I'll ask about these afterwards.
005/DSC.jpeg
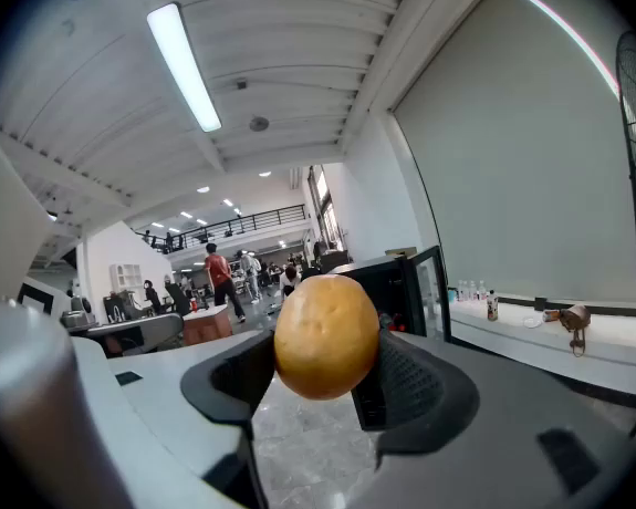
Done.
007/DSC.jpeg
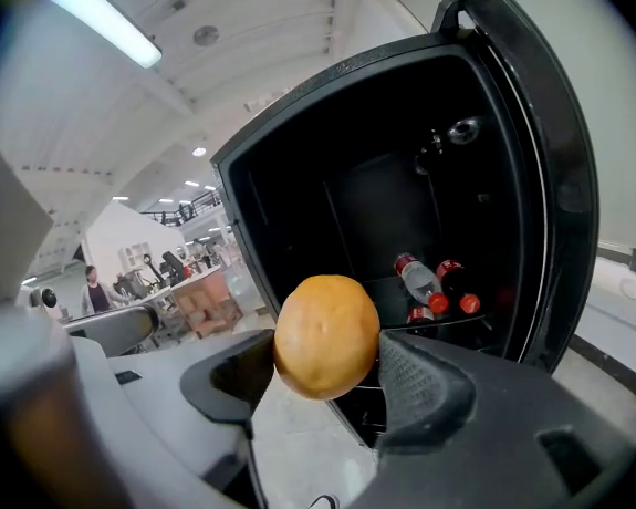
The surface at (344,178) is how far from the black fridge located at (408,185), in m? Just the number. 0.18
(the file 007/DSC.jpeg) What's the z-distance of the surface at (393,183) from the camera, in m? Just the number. 0.40
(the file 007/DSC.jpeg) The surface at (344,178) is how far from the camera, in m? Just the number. 0.45
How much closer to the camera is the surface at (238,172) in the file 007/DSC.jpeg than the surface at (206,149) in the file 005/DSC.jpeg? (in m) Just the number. 1.50
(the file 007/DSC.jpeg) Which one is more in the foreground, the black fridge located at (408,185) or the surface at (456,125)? surface at (456,125)
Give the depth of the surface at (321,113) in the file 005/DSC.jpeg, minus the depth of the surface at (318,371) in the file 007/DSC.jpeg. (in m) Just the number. 1.86
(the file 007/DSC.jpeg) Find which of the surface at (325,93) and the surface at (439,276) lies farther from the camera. surface at (439,276)
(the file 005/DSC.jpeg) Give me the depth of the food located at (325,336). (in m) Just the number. 0.08
